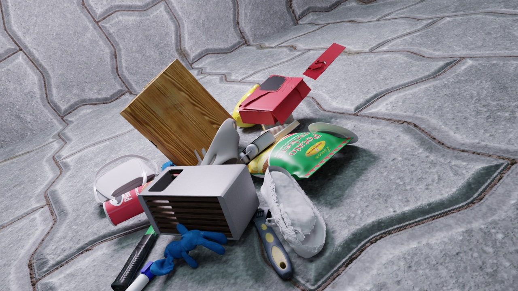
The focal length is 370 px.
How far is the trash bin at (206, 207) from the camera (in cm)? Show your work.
Opposite edges: (141, 206), (259, 201)
True size across the line of sight ≈ 26.6 cm
Size in pixels = √((259 − 141)² + (206 − 201)²) = 118 px
Depth = focal length × true size ÷ size in pixels = 370 × 26.6 ÷ 118 = 83.4 cm
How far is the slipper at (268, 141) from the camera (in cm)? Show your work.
Opposite edges: (239, 162), (296, 120)
True size across the line of sight ≈ 21.3 cm
Size in pixels = √((296 − 239)² + (162 − 120)²) = 71 px
Depth = focal length × true size ÷ size in pixels = 370 × 21.3 ÷ 71 = 111.0 cm
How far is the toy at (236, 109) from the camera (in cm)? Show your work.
Opposite edges: (254, 84), (250, 127)
True size across the line of sight ≈ 15.4 cm
Size in pixels = √((254 − 250)² + (127 − 84)²) = 43 px
Depth = focal length × true size ÷ size in pixels = 370 × 15.4 ÷ 43 = 132.5 cm
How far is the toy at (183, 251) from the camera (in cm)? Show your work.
Opposite edges: (150, 266), (225, 250)
True size across the line of sight ≈ 15.9 cm
Size in pixels = √((225 − 150)² + (266 − 250)²) = 77 px
Depth = focal length × true size ÷ size in pixels = 370 × 15.9 ÷ 77 = 76.4 cm
